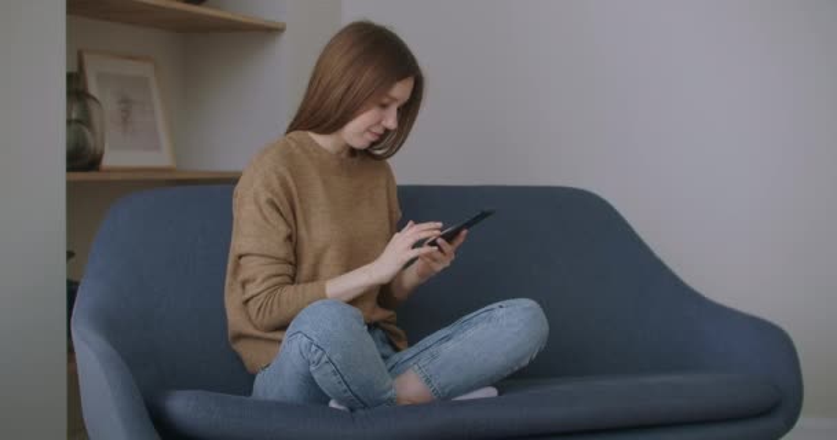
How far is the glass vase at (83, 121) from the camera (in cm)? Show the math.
Edge pixels: (78, 72), (77, 172)
Physical size ~ 24.8 cm
Size in pixels = sqrt((78 - 77)**2 + (172 - 72)**2) = 100 px
Focal length ~ 1140 px
Depth = focal length * physical size / size in pixels = 1140 * 24.8 / 100 = 282.7 cm
